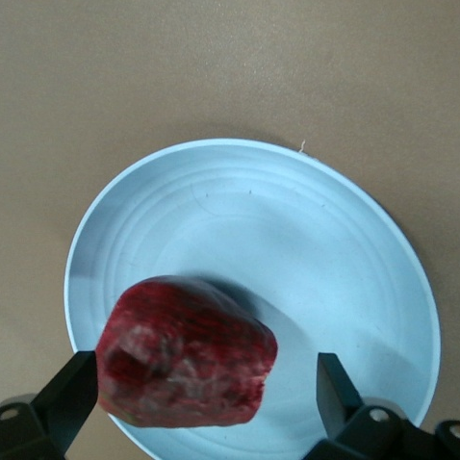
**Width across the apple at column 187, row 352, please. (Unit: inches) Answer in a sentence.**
That'd be about 3.1 inches.

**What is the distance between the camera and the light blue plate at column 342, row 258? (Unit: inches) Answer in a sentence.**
The depth is 7.2 inches.

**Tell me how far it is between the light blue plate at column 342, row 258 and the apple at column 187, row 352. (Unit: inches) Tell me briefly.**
Approximately 3.5 inches.

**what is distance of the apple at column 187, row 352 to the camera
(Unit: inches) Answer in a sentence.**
Its depth is about 5.7 inches.

